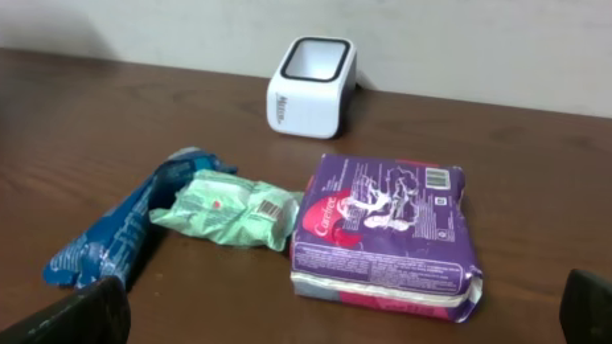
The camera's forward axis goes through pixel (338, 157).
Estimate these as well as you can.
From the spot where the gripper fingertips meet, where is the purple package? I want three numbers in m, along the camera axes x right, y down, z forward.
Answer:
[0.028, 0.024, 0.176]
The camera defines the axes x right, y down, z forward. What's the position of the white scanner relative to it in m?
Answer:
[-0.030, -0.080, 0.478]
